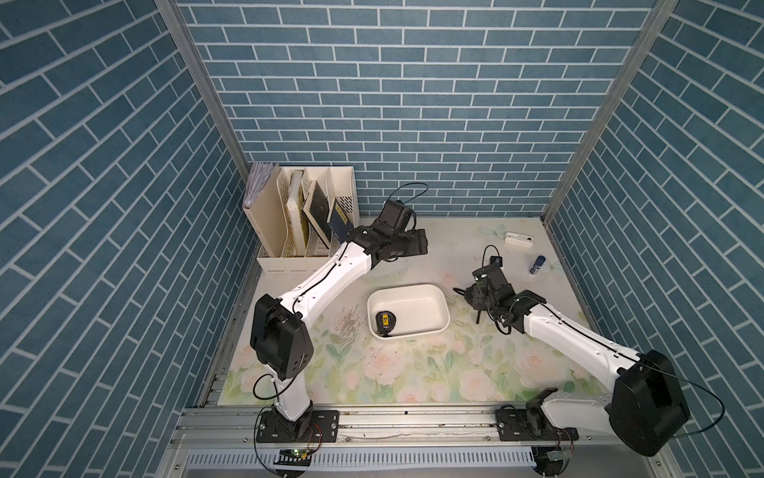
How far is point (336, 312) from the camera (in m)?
0.963
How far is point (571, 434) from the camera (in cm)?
72.6
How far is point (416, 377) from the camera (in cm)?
83.8
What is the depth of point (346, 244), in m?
0.556
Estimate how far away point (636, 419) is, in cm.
41.7
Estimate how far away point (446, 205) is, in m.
1.229
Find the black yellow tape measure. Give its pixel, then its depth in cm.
(385, 320), 90.5 cm
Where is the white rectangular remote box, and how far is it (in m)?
(522, 239), 1.138 m
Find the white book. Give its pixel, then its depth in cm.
(296, 206), 89.9 cm
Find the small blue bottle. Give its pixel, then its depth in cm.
(540, 260), 98.8 cm
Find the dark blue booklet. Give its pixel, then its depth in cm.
(339, 223), 106.9 cm
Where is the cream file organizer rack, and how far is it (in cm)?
(299, 218), 93.4 cm
